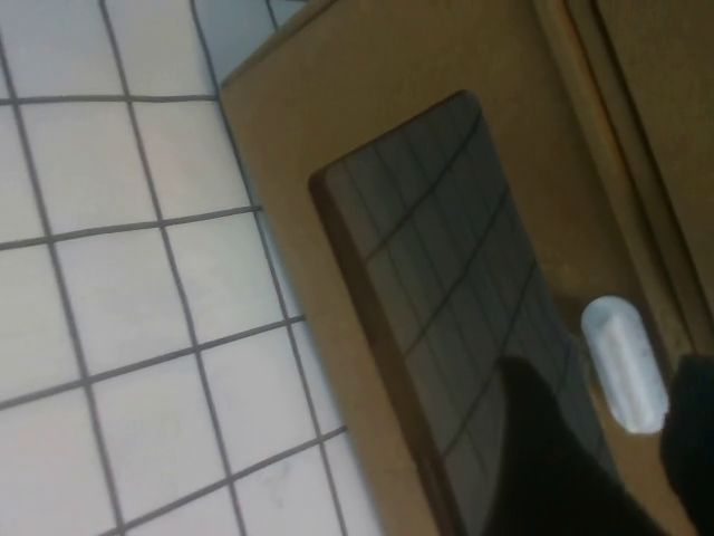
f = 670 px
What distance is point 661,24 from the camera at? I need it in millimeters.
161 millimeters
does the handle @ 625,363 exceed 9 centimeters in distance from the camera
Yes
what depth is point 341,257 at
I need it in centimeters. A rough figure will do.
26 centimeters
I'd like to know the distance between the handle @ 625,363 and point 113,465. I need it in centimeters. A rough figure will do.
16 centimeters
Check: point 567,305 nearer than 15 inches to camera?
Yes
